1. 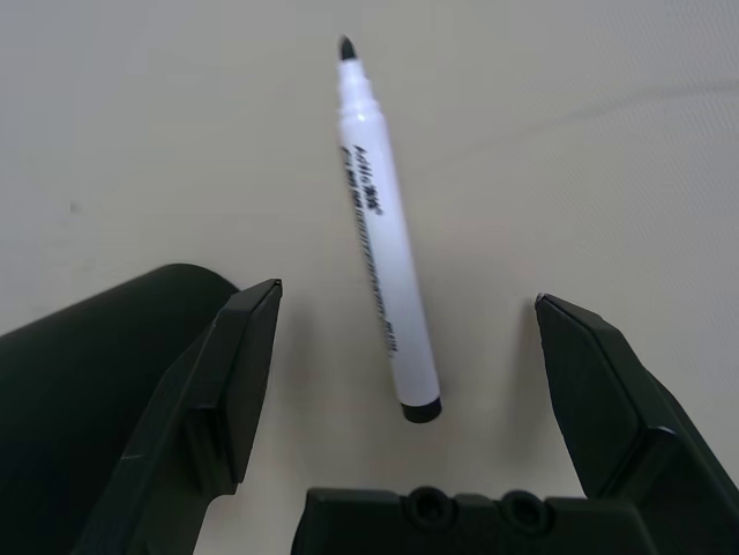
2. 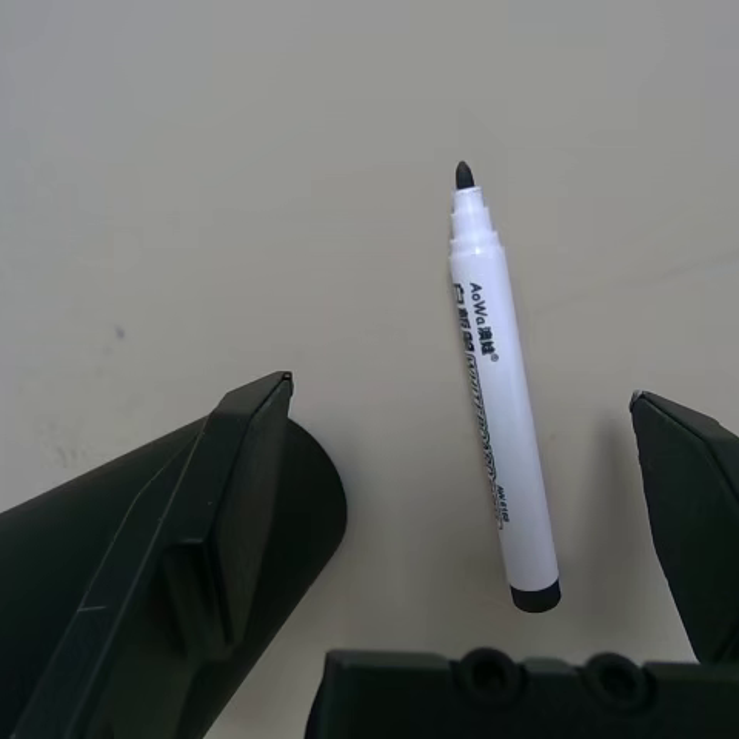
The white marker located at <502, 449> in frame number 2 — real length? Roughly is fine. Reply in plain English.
The longest visible dimension of the white marker located at <502, 449> in frame number 2 is 12 centimeters.

